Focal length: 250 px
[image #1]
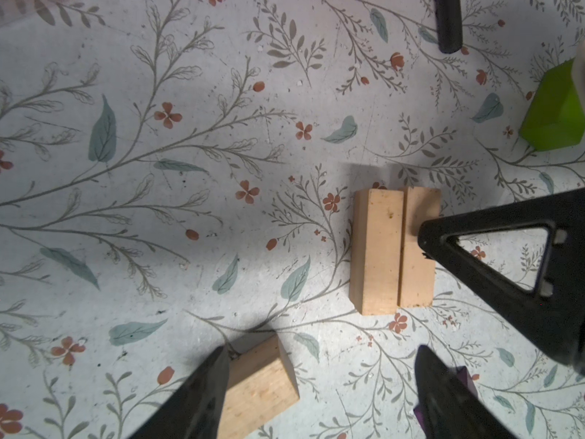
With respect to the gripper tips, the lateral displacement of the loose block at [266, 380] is 31 mm left.
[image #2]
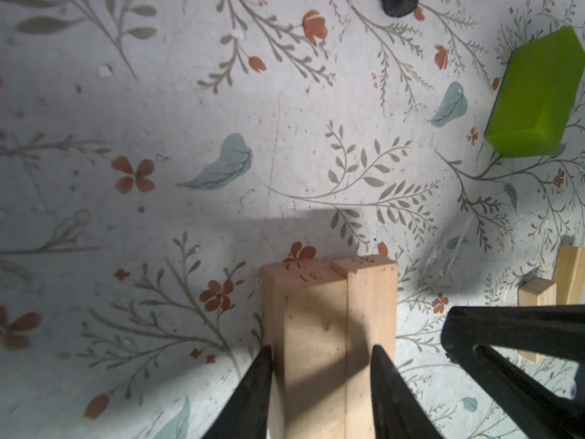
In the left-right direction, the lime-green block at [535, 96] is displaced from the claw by 126 mm right.
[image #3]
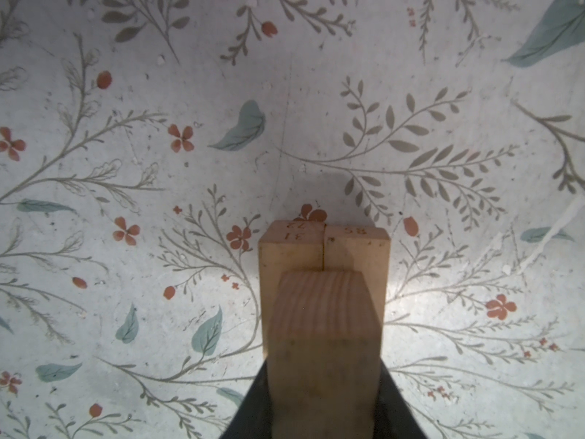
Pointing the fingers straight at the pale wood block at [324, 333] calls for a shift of 1 mm right and 36 mm up.
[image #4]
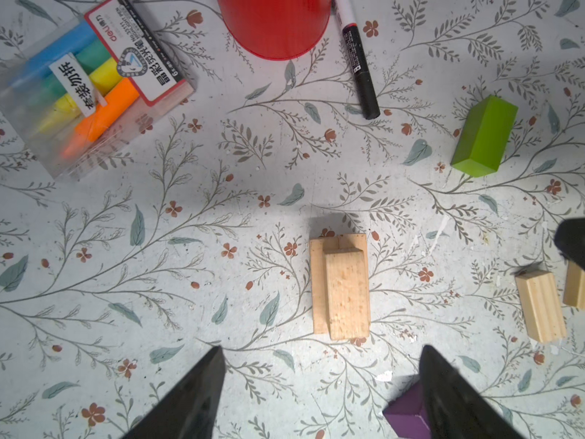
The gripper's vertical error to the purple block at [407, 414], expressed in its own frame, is 158 mm down.
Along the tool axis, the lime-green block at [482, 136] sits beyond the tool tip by 169 mm.
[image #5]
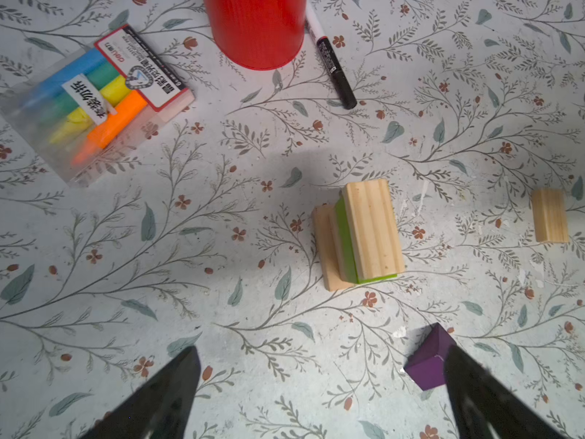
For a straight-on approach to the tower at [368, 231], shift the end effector 32 mm right and 9 mm up.
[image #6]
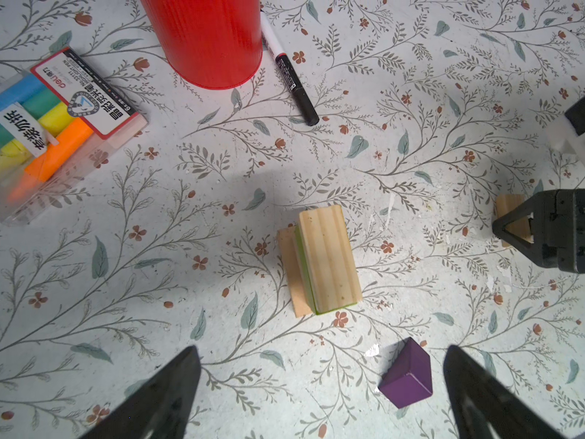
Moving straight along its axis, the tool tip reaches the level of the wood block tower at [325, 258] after 67 mm.
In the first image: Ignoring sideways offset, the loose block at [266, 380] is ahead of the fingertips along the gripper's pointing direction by 28 mm.
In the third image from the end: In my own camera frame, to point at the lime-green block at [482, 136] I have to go up.
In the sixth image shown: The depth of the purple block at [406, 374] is 225 mm.
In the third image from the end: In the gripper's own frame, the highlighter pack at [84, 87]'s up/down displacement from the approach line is 88 mm up.
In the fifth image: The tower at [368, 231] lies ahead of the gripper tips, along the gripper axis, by 78 mm.
